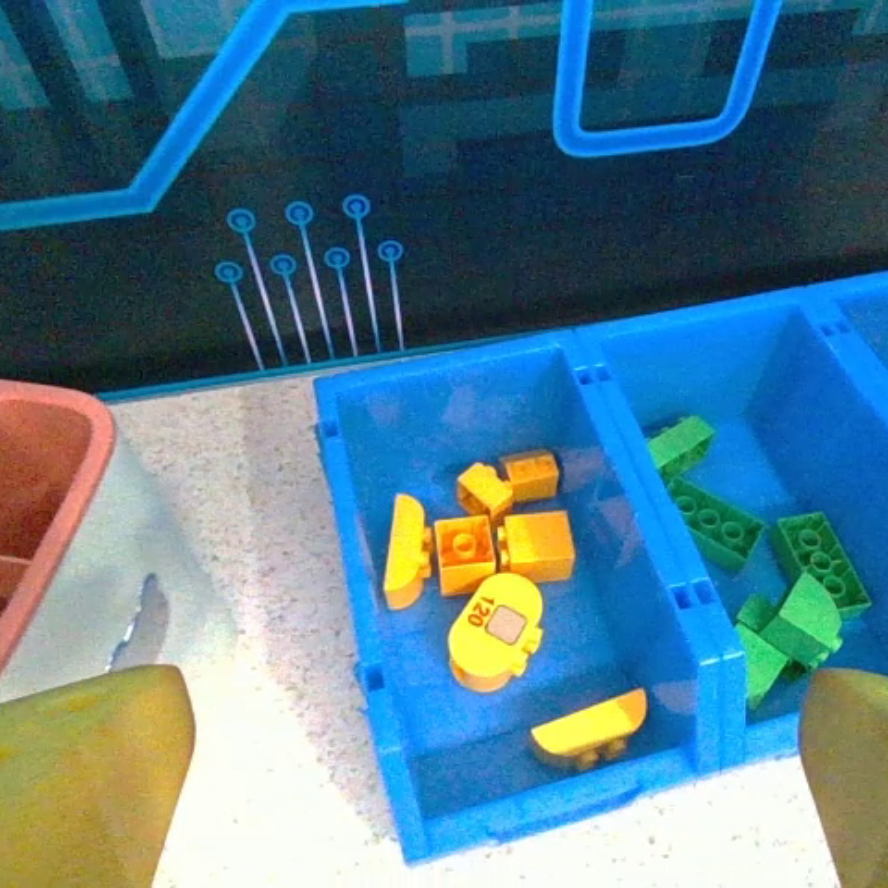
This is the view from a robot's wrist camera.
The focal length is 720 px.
Q1. how far do the fingers have to go forward to get to the green lego located at 805,544
In millimeters, please.
A1. Around 310 millimeters forward.

Q2. What's the left-right separation from the fingertips to the green lego located at 805,544, in millimeters?
A2. Approximately 197 millimeters to the right.

